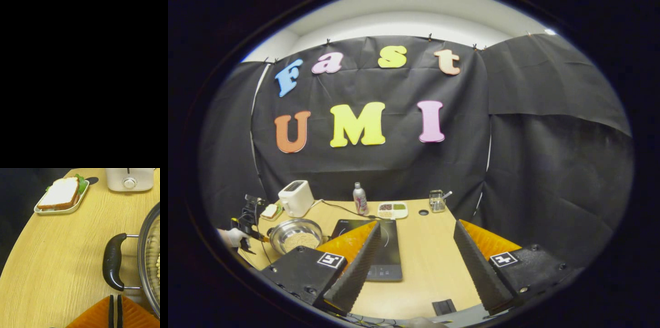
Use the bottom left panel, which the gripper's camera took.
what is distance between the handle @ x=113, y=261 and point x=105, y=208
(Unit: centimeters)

18.1 cm

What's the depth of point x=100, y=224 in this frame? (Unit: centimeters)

25.9 cm

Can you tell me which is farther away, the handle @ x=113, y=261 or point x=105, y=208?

Point x=105, y=208

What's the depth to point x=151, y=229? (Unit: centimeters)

14.5 cm

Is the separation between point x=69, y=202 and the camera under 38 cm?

Yes

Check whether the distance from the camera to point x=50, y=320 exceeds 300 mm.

No

